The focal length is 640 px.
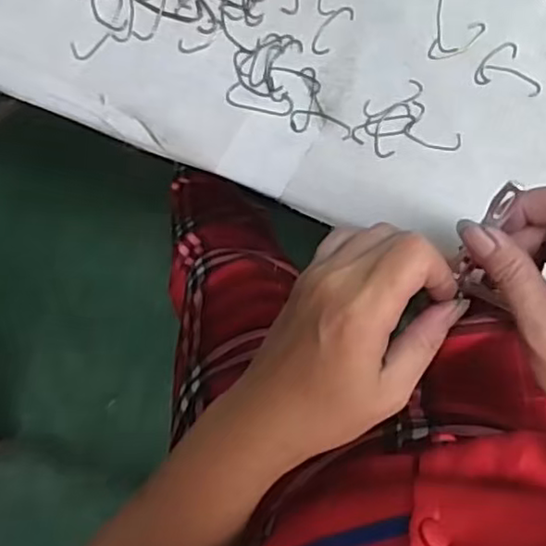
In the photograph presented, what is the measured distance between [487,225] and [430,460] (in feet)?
0.401

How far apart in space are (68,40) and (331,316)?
0.913ft

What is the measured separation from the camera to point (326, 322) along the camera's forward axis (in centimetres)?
28.0

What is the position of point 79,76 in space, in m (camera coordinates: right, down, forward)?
(-0.122, -0.130, 0.432)

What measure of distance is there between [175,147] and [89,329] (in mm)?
897

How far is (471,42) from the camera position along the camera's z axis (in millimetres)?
381

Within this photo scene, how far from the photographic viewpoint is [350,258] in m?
0.304

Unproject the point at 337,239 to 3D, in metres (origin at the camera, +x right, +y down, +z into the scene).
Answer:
(0.035, -0.019, 0.332)

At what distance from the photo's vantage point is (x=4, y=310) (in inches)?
50.28

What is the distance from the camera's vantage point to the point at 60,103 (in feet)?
1.424

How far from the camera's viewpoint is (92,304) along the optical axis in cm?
125.5

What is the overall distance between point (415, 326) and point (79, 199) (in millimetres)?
1024

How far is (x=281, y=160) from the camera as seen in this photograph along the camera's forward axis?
0.405 m

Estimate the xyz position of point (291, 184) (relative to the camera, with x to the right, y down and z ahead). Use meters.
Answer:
(0.013, -0.057, 0.404)

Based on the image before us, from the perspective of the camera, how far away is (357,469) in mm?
316

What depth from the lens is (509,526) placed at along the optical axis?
10.34 inches

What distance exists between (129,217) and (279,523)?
97.0 cm
